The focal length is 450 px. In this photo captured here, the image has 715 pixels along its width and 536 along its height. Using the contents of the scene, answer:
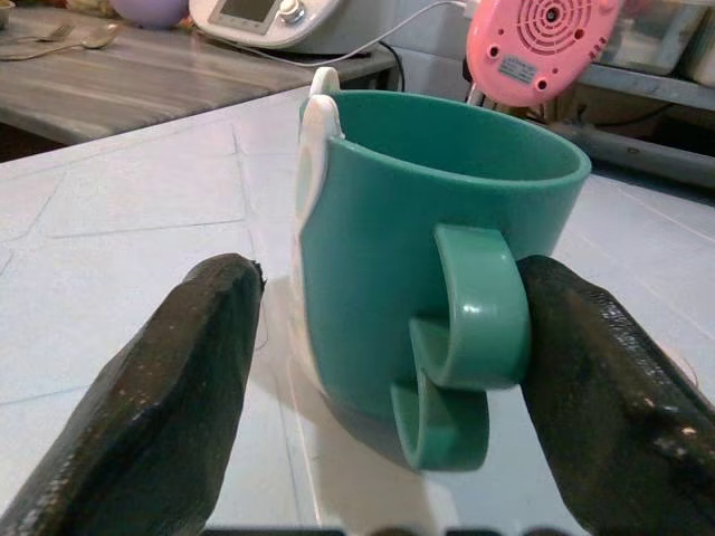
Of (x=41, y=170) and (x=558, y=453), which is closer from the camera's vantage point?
(x=558, y=453)

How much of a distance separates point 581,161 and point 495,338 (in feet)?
0.242

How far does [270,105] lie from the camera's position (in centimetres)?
49.3

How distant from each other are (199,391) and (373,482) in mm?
89

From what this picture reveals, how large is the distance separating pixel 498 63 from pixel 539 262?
1.425ft

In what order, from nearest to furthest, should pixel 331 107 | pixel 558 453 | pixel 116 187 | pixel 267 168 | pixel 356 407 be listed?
pixel 558 453 → pixel 331 107 → pixel 356 407 → pixel 116 187 → pixel 267 168

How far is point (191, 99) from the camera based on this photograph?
1.519 ft

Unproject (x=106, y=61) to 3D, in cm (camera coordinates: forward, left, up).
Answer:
(55.6, 31.1, 24.5)

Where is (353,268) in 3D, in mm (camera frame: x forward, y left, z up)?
(109, 1, -2)

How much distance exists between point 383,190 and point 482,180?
0.79 inches

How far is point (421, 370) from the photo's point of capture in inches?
3.57

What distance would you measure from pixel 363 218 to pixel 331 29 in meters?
0.698

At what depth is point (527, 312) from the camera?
3.12 inches

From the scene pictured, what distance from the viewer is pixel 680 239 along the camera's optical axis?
33.7cm

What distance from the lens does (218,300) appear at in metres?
0.073

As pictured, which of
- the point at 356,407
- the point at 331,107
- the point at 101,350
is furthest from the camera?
the point at 101,350

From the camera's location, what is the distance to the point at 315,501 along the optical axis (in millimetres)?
128

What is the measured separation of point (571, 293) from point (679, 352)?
0.185 metres

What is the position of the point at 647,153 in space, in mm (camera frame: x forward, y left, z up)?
(413, -262, 98)

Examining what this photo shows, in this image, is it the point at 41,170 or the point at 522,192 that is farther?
the point at 41,170

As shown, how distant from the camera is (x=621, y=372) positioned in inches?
2.38

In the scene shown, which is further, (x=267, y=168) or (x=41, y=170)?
(x=267, y=168)

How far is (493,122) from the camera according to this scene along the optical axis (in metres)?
0.164
